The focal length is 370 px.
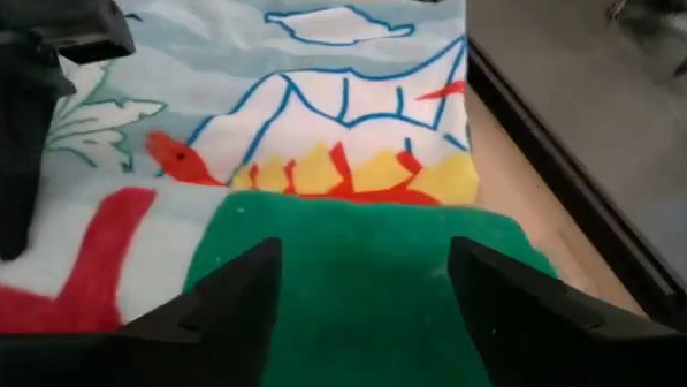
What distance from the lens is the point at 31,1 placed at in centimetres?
14.2

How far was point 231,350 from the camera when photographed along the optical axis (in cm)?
6.5

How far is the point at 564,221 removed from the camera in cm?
25.6

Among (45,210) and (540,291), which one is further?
(45,210)

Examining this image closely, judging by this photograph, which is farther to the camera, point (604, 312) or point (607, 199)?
point (607, 199)

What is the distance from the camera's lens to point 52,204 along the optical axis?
0.183 metres

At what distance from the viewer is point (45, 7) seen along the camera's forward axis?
0.144 metres

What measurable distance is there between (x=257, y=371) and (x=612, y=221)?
0.255 metres

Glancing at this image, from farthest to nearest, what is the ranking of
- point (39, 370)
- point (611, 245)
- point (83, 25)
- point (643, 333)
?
1. point (611, 245)
2. point (83, 25)
3. point (643, 333)
4. point (39, 370)

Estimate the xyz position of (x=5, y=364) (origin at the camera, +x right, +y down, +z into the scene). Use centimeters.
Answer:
(-3.1, 1.6, 3.4)

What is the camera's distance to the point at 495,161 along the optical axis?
0.278 metres

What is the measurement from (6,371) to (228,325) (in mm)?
32

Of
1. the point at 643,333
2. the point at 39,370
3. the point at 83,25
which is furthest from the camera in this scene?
the point at 83,25

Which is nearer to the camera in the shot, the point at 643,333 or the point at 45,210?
the point at 643,333

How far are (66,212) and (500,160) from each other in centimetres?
27.5

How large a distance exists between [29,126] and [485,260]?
19.8 centimetres

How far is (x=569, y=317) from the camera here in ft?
0.205

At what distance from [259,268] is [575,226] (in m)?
0.248

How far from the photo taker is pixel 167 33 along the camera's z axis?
290 millimetres

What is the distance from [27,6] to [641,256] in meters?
0.341

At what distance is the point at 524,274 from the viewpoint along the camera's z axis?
0.263 ft

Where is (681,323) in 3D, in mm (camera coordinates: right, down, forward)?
(191, 73, 213)

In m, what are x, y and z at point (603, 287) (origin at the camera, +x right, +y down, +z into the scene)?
(0.161, 0.058, 0.233)
